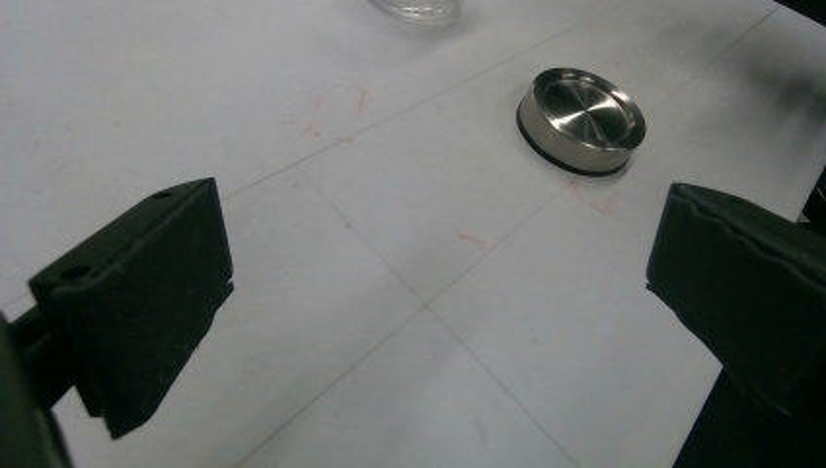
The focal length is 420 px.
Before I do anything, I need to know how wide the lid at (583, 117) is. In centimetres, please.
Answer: 6.7 cm.
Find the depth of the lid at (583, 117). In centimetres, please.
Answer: 24.3 cm.
